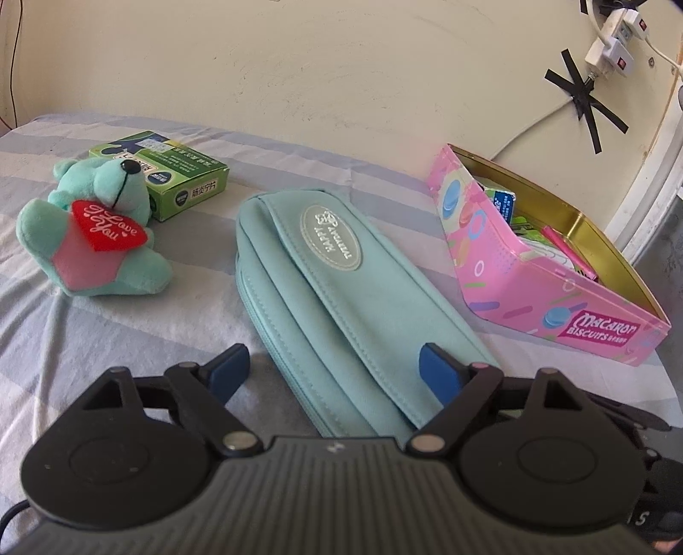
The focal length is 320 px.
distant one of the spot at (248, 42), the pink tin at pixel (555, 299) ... spot at (248, 42)
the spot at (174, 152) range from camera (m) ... 0.252
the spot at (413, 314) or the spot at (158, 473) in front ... spot at (158, 473)
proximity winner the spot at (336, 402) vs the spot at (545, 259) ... spot at (336, 402)
